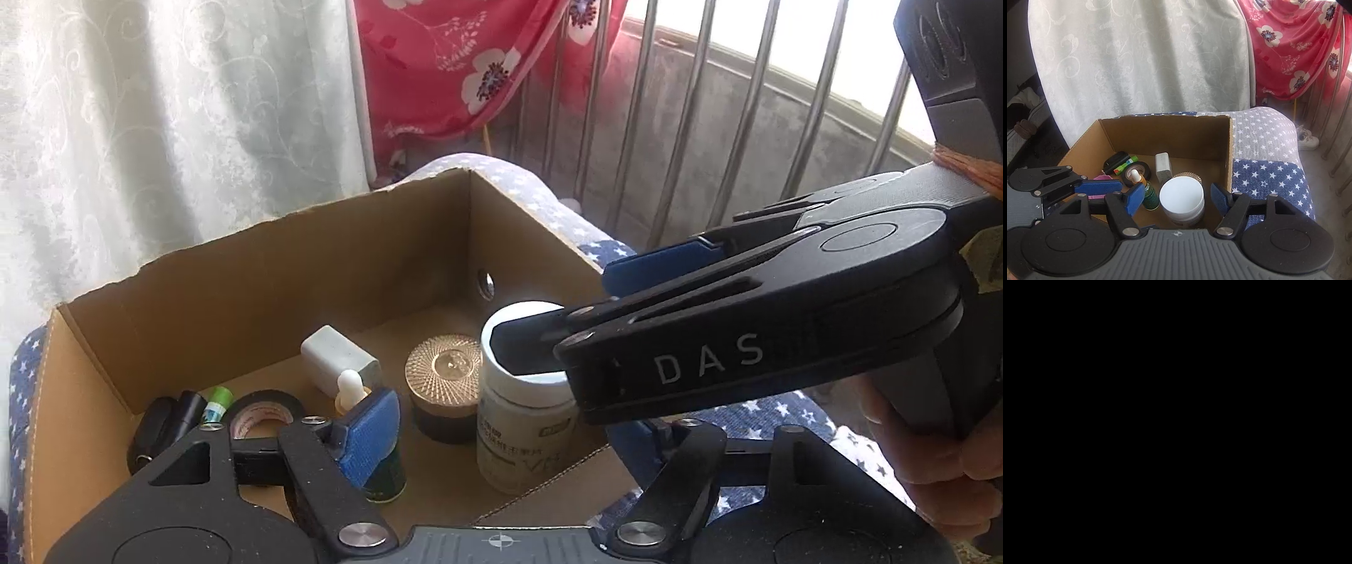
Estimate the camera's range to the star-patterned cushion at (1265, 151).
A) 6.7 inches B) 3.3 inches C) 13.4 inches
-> C)
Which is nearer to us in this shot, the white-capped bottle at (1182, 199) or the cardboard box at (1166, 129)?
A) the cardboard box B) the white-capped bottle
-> B)
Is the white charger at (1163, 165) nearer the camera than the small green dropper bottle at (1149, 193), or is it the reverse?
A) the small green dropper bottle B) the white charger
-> A)
